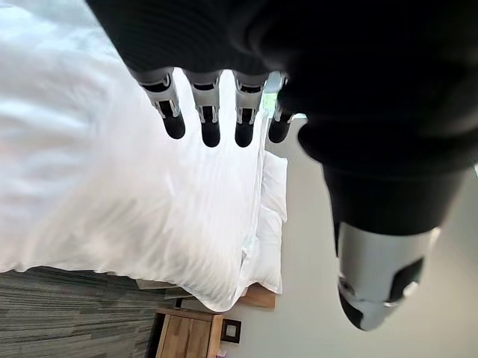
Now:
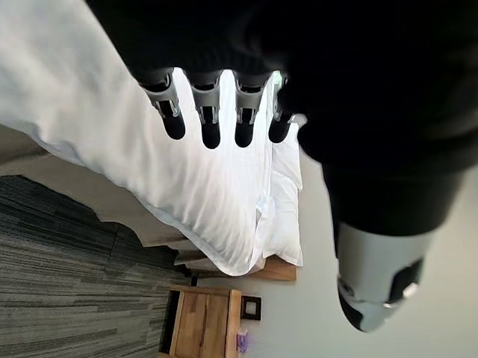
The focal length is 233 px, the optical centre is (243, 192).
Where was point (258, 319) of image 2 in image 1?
[237, 342]
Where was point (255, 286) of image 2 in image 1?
[236, 310]
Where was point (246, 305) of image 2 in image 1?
[226, 328]
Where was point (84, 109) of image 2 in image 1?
[127, 254]
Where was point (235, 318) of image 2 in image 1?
[216, 340]
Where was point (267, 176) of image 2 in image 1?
[255, 213]
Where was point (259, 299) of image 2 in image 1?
[239, 323]
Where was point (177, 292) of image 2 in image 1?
[163, 315]
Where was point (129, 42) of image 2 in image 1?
on the gripper
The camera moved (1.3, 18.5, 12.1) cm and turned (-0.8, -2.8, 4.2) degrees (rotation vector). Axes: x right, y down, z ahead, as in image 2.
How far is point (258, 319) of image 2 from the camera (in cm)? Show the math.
In image 1: (237, 342)
Lens distortion: small
With the camera's turn undone = (237, 342) rotated by (0.8, 2.8, -4.2) degrees = (259, 337)
Shift in y = 337 - 319 = 18 px
Pixels from centre = 337 - 192 = 145 px
Depth = (focal length * move down - pixels from centre * move ahead) / shift = (233 * 18.5 - 145 * 12.1) / 18 = (4310.5 - 1754.5) / 18 = 2556 / 18 = 142.0 cm
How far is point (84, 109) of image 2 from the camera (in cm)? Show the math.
In image 1: (127, 254)
Lens distortion: small
With the camera's turn undone = (127, 254) rotated by (0.8, 2.8, -4.2) degrees = (146, 257)
Shift in y = 257 - 109 = 148 px
Pixels from centre = 257 - 192 = 65 px
Depth = (focal length * move down - pixels from centre * move ahead) / shift = (233 * 18.5 - 65 * 12.1) / 148 = (4310.5 - 786.5) / 148 = 3524 / 148 = 23.8 cm
